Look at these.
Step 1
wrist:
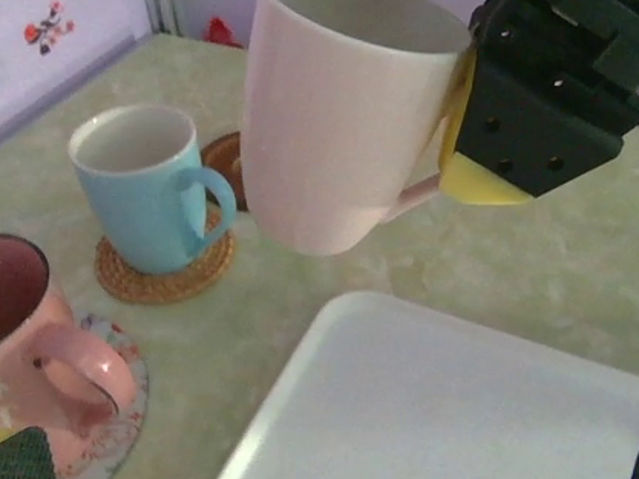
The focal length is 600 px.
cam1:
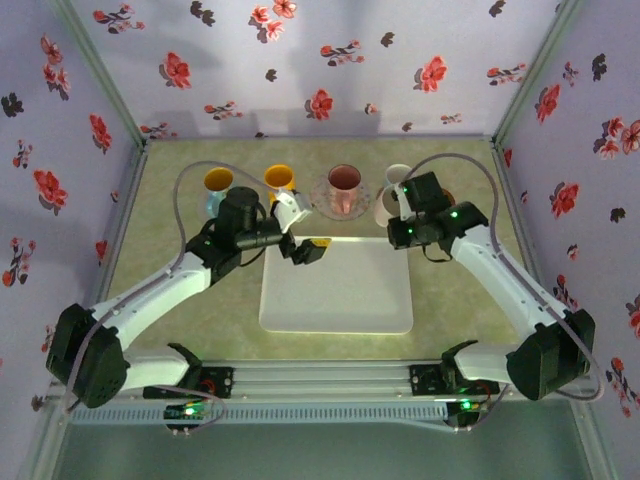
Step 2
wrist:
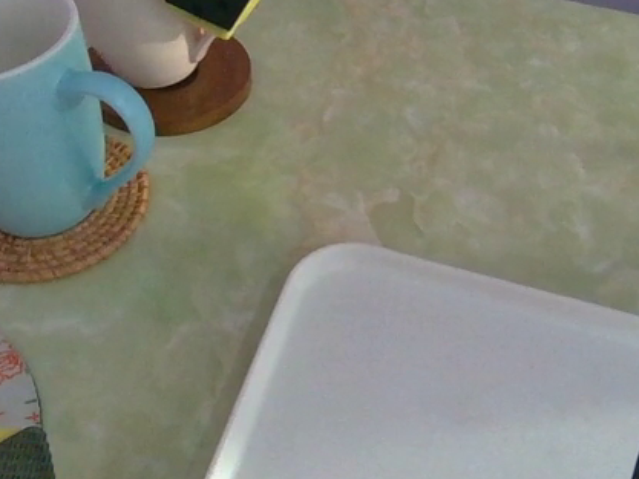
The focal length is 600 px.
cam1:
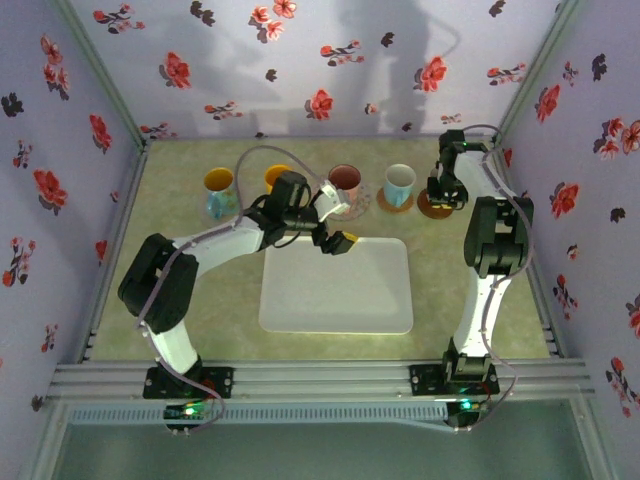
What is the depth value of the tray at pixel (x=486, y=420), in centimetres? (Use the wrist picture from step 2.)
The estimated depth of the tray at pixel (x=486, y=420) from the camera is 26.2 cm.
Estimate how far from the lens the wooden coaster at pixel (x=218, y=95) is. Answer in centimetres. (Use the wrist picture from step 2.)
The wooden coaster at pixel (x=218, y=95) appears at a camera distance of 37.9 cm.
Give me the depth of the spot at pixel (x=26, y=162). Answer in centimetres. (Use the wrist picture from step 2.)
From the look of it, the spot at pixel (x=26, y=162) is 25.7 cm from the camera.
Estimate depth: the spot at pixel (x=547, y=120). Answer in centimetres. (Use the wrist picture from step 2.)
The spot at pixel (x=547, y=120) has a depth from the camera of 39.6 cm.
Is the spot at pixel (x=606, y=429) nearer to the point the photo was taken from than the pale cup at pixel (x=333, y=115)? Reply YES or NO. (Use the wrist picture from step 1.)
NO
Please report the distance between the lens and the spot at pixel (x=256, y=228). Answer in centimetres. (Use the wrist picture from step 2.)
The z-distance from the camera to the spot at pixel (x=256, y=228) is 32.6 cm.
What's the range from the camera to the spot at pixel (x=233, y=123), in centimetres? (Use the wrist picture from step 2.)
The spot at pixel (x=233, y=123) sits 37.7 cm from the camera.
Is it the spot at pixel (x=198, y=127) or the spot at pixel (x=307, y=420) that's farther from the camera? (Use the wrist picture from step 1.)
Looking at the spot at pixel (x=198, y=127) and the spot at pixel (x=307, y=420), the one further back is the spot at pixel (x=198, y=127).
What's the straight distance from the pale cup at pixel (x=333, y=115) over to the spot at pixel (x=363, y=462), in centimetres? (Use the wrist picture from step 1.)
Going straight from the pale cup at pixel (x=333, y=115) to the spot at pixel (x=363, y=462) covers 22.0 cm.
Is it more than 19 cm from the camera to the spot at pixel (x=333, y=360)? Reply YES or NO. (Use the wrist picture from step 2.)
YES
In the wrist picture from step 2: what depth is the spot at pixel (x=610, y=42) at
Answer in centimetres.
The spot at pixel (x=610, y=42) is at a depth of 46.0 cm.
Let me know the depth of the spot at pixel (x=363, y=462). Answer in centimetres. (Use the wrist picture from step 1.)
From where the picture was taken, the spot at pixel (x=363, y=462) is about 34.5 cm away.
